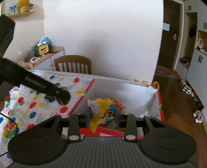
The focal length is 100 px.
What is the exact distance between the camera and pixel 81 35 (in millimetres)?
1099

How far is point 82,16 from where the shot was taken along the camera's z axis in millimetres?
940

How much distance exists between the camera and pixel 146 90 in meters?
0.367

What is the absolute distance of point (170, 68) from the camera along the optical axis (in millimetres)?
2417

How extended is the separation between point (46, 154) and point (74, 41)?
4.410ft

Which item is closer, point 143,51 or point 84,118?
point 84,118

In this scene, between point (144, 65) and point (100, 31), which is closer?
point (100, 31)

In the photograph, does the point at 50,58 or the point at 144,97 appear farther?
the point at 50,58

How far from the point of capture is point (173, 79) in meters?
1.990

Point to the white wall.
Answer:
(103, 39)

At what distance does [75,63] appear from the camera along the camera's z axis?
0.977 m

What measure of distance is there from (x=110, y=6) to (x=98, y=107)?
1.156 meters

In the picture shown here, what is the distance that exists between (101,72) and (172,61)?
2383 mm

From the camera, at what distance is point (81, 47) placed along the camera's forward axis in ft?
3.919

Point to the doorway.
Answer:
[169,39]

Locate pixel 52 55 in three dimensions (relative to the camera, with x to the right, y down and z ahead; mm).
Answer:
(-625, -379, 1042)

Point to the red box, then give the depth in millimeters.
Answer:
[159,103], 286 millimeters

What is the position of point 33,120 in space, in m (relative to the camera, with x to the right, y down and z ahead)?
(-0.313, 0.156, 0.340)

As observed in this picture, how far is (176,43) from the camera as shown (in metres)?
1.957

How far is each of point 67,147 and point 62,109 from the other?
399mm
